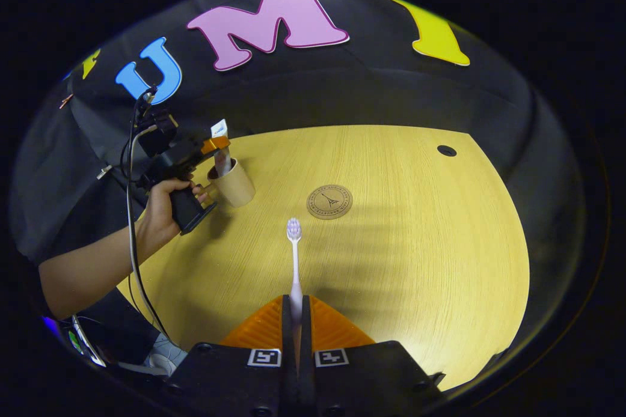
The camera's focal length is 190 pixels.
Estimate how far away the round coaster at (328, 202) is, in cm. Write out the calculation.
True size ~ 9.3 cm
Opposite edges: (306, 202), (352, 202)
Size in pixels = 352 - 306 = 46 px
Depth = focal length * true size / size in pixels = 190 * 9.3 / 46 = 38.4 cm
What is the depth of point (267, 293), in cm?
29.8
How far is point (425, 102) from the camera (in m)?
0.335
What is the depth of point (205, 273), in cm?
36.4
